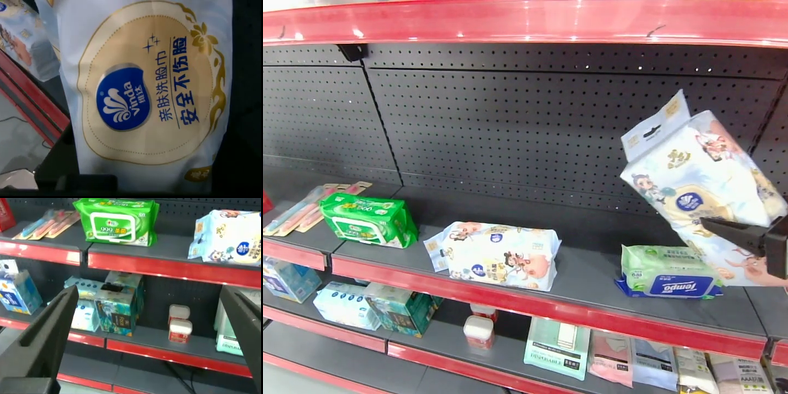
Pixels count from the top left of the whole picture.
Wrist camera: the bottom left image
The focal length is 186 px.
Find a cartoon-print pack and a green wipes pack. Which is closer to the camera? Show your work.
Cartoon-print pack: at (250, 239), depth ≈ 38.1 cm
Green wipes pack: at (116, 220), depth ≈ 44.8 cm
Comparison: 38.1 < 44.8
Closer to the camera: cartoon-print pack
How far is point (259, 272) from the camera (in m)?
0.41
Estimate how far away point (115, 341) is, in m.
0.72
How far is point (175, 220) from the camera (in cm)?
62.9
